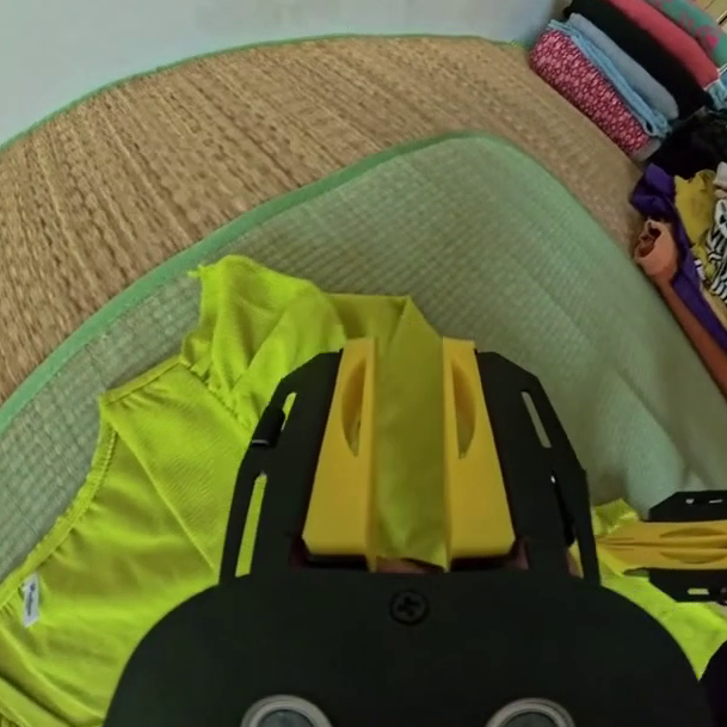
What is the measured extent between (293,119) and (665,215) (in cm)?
56.1

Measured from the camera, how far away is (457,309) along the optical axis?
0.810 ft

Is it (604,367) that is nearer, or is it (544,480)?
(544,480)

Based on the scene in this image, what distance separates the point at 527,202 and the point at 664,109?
23.15 inches

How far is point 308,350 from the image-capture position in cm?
16.6

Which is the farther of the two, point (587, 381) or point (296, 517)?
point (587, 381)

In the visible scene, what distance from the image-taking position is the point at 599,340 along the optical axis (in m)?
0.280

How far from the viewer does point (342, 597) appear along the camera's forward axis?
0.050 meters

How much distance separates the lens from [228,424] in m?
0.173

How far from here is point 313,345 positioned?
0.167 metres

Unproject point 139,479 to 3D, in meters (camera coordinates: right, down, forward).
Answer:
(-0.127, 0.064, 0.160)

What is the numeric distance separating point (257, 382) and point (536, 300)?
24.3cm

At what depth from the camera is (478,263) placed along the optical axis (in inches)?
10.53

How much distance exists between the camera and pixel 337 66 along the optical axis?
331 mm

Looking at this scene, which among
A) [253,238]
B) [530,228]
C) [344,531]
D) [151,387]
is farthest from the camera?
[530,228]

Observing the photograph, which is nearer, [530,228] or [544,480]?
[544,480]

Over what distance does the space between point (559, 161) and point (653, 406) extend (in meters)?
0.373

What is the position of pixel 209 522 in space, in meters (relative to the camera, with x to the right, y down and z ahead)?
(-0.084, 0.084, 0.160)

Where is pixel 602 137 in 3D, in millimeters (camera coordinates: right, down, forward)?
(488, -481, 491)

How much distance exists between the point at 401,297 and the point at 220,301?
0.400 feet

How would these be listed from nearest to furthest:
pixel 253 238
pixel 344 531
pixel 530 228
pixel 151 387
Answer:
pixel 344 531 → pixel 151 387 → pixel 253 238 → pixel 530 228

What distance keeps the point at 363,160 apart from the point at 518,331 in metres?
0.206

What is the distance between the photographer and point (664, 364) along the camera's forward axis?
0.989 feet
